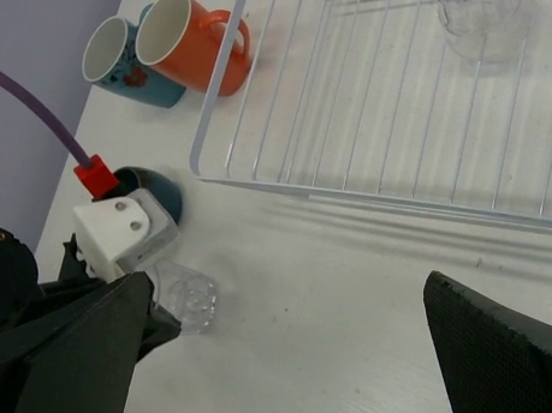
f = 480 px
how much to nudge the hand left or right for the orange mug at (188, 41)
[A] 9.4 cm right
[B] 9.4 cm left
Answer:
B
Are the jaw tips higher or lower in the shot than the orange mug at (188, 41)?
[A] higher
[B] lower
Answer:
B
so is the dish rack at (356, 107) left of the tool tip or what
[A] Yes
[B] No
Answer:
B
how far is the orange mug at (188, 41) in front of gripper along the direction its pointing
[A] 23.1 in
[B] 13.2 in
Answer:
B
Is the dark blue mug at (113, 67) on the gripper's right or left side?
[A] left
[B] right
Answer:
A
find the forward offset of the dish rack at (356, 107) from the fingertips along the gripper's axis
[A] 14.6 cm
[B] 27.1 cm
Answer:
B
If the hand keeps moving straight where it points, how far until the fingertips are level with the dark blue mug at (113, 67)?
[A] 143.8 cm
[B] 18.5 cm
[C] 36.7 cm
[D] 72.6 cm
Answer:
C
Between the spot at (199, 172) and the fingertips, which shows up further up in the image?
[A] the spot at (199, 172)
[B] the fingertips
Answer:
A
